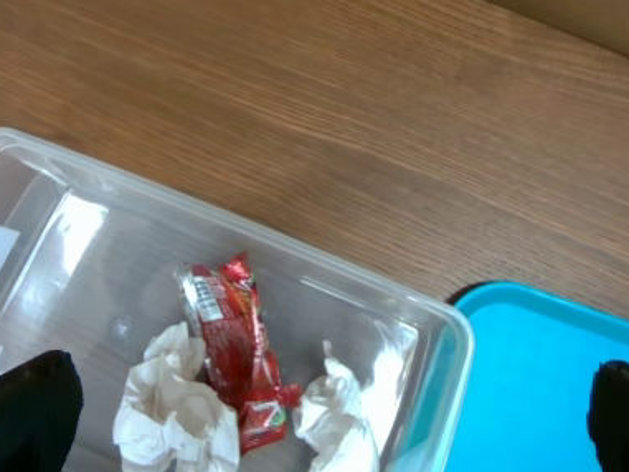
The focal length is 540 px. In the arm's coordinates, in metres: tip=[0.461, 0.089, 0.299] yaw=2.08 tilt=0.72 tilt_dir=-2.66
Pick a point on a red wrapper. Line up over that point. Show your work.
Red wrapper: at (223, 307)
Spot straight below the gripper: (324, 346)
Error right in the image ≈ -0.067 m
Error up in the image ≈ 0.025 m
Image right, in the arm's axes = (cos(yaw), sin(yaw)) = (cos(2.08), sin(2.08)) = (-0.487, 0.873)
Image up, in the arm's axes = (-sin(yaw), cos(yaw)) = (-0.873, -0.487)
Move = error right × image right + error up × image up = -0.067 × (-0.487, 0.873) + 0.025 × (-0.873, -0.487) = (0.011, -0.071) m
Goal = tip + move = (0.461, 0.089) + (0.011, -0.071) = (0.472, 0.018) m
Length of the move = √(0.011² + (-0.071)²) = 0.072 m
Lined up already (within 0.02 m)? 0.072 ≥ 0.02, so no
